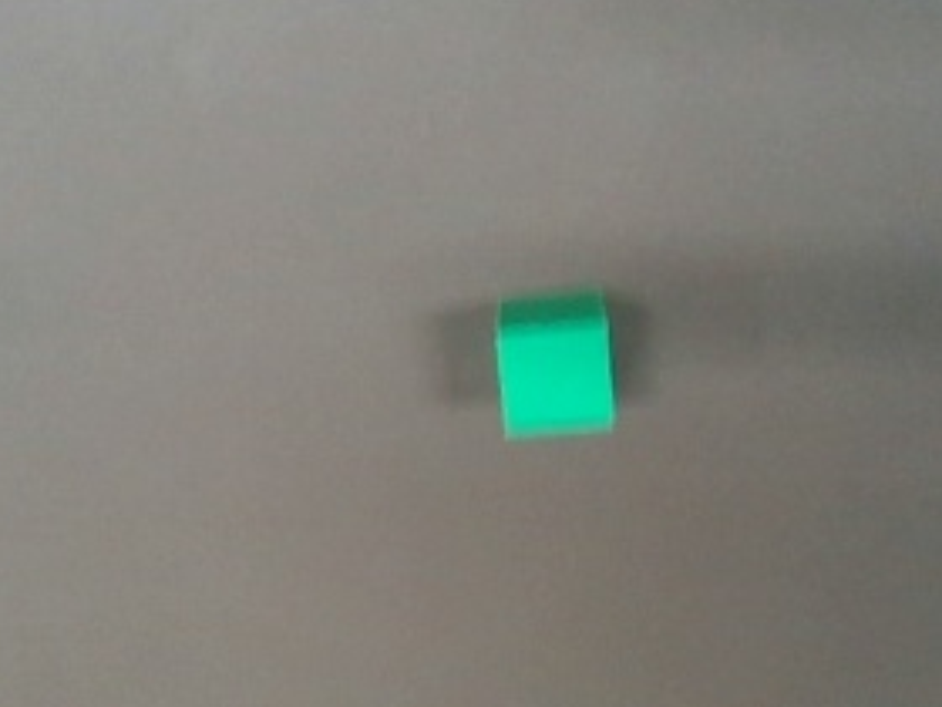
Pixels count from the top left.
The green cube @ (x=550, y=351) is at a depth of 41.7 cm.
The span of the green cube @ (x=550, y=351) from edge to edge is 3.5 cm.
